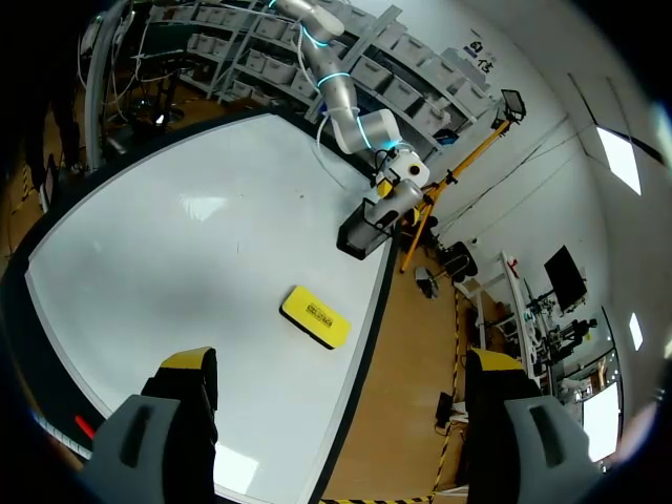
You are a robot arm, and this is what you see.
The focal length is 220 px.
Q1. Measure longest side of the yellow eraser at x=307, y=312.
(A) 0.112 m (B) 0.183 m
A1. A

